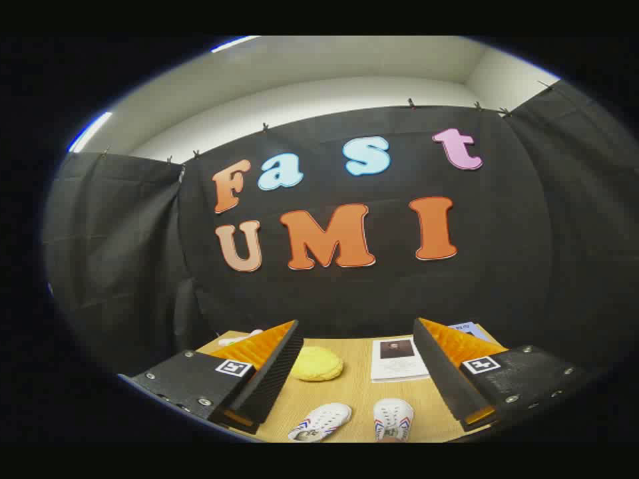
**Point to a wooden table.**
(358, 389)

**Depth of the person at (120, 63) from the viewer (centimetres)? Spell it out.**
not in the image

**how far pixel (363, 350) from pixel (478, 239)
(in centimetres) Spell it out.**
sixty-nine centimetres

